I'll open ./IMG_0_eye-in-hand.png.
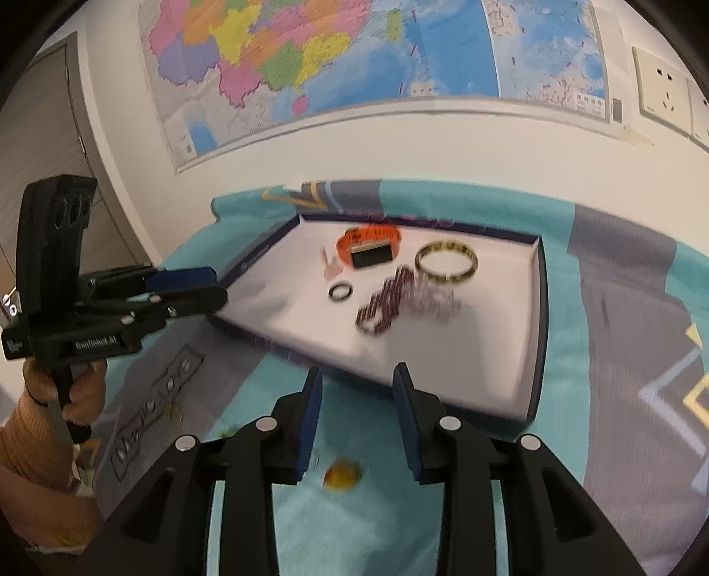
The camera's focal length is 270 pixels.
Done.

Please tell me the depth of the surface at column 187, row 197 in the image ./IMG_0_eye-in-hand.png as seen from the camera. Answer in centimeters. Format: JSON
{"value_cm": 63.9}
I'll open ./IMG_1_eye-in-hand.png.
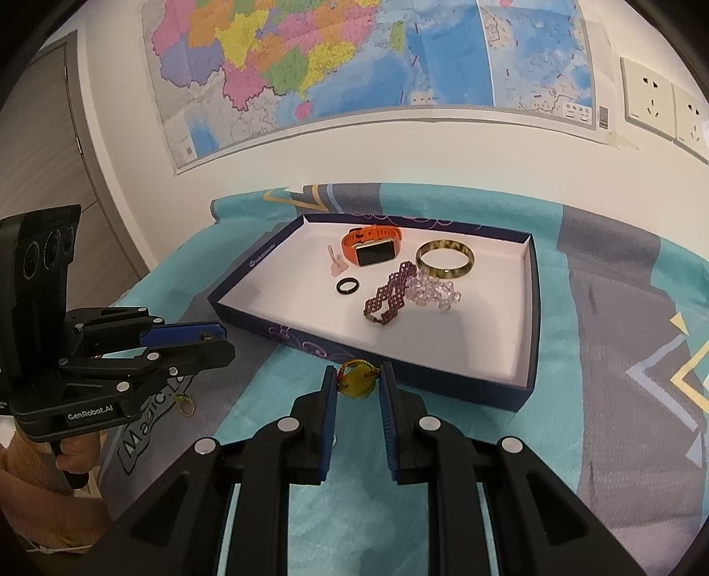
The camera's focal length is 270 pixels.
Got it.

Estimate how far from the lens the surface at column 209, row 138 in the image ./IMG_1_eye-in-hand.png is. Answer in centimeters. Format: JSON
{"value_cm": 45.2}
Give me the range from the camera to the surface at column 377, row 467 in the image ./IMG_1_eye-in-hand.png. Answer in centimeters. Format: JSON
{"value_cm": 14.3}
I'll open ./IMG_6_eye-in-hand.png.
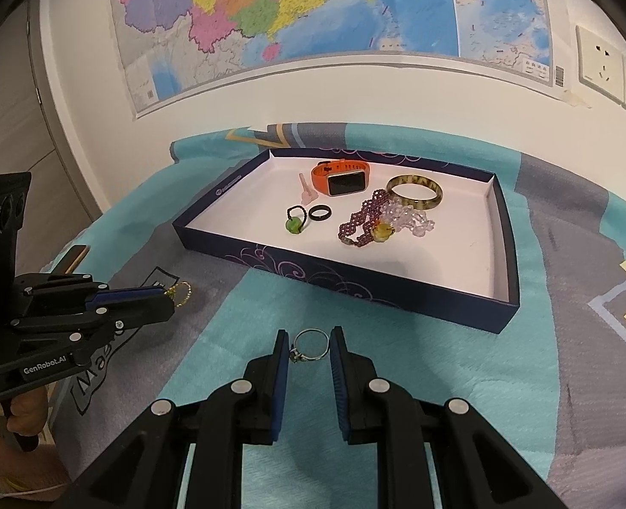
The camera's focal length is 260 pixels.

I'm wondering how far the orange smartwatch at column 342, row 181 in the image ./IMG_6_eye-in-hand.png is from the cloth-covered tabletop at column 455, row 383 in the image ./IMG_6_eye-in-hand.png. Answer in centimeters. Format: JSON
{"value_cm": 21.4}
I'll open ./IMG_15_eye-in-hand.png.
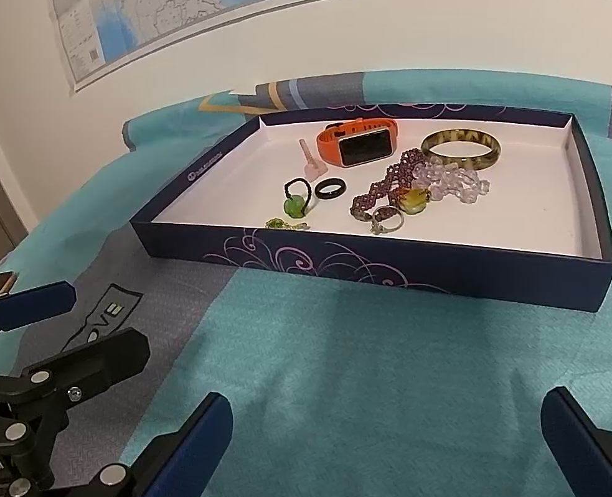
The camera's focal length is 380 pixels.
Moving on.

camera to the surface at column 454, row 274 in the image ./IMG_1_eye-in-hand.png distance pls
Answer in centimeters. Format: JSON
{"value_cm": 24.6}
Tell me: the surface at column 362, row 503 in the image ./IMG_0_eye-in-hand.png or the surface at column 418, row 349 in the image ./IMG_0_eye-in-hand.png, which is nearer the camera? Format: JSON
{"value": "surface at column 362, row 503 in the image ./IMG_0_eye-in-hand.png"}
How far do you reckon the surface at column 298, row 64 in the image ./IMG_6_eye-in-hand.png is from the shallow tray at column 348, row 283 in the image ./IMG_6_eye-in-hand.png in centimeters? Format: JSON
{"value_cm": 35.1}
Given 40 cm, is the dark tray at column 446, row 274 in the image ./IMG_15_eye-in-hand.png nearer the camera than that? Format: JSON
{"value": true}
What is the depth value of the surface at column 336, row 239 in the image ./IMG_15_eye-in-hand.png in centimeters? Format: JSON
{"value_cm": 17.8}
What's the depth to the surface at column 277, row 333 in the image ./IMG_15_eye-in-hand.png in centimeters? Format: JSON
{"value_cm": 18.2}
